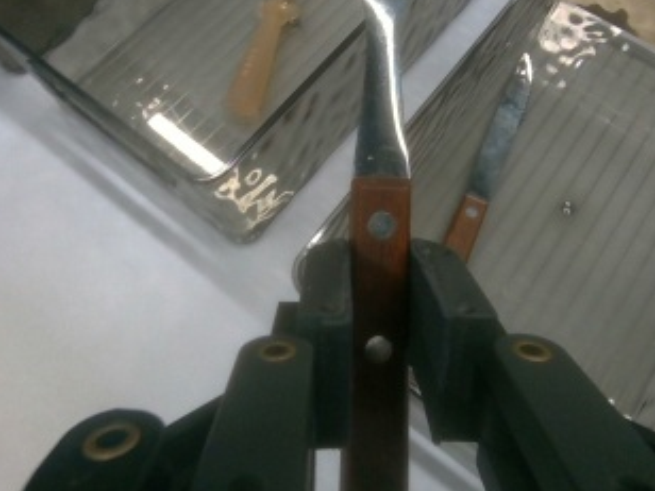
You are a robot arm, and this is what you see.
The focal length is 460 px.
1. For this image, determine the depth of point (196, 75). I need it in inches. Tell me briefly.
The depth of point (196, 75) is 10.8 in.
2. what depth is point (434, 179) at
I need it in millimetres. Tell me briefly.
Point (434, 179) is at a depth of 248 mm.
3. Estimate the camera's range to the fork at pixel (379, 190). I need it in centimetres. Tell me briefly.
The distance from the camera to the fork at pixel (379, 190) is 8.3 cm.
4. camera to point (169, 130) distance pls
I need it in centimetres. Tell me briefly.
The estimated depth of point (169, 130) from the camera is 26.1 cm.
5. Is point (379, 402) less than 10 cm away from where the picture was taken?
Yes
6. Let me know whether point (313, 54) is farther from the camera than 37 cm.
No
